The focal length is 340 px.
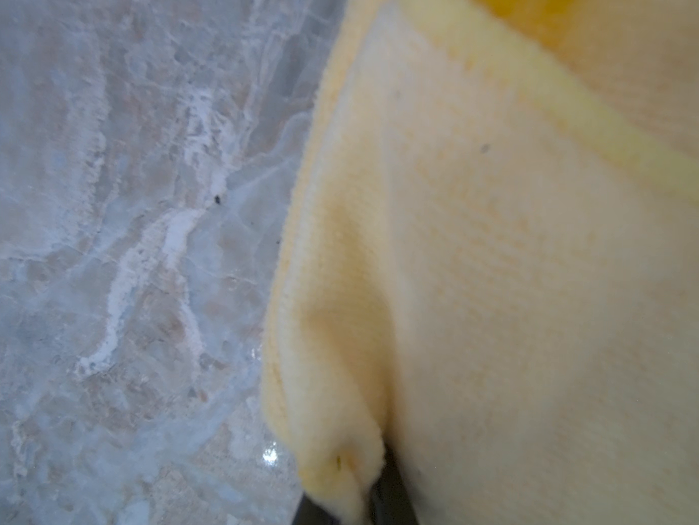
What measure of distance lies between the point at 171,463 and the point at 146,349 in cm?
4.9

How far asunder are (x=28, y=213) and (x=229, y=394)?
9.4 centimetres

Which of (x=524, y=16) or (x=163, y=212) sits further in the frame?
(x=163, y=212)

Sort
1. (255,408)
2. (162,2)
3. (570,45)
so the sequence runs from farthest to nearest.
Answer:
(255,408) > (162,2) > (570,45)

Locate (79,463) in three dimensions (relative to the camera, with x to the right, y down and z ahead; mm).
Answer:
(-124, 87, 161)

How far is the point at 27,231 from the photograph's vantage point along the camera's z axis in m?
0.129

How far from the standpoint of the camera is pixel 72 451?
160 mm

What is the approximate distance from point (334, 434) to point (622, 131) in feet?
0.263

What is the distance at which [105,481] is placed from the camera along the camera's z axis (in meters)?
0.159

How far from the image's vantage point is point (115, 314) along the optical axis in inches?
4.99

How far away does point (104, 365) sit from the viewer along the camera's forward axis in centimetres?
13.6

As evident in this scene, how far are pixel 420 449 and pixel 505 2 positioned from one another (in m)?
0.089

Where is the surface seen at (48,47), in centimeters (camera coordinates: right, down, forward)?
(-8.9, -5.9, 10.5)

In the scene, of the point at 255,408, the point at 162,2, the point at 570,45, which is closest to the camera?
the point at 570,45

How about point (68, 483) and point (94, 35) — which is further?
point (68, 483)

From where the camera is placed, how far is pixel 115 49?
99 millimetres

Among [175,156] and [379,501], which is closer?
[379,501]

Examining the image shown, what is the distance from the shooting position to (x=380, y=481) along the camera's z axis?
0.240 ft

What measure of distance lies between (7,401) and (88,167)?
0.421ft

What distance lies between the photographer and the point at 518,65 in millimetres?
60

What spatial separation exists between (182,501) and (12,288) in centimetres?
10.6

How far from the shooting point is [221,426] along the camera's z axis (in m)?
0.126

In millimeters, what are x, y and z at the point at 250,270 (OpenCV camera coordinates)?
(-30, 2, 105)
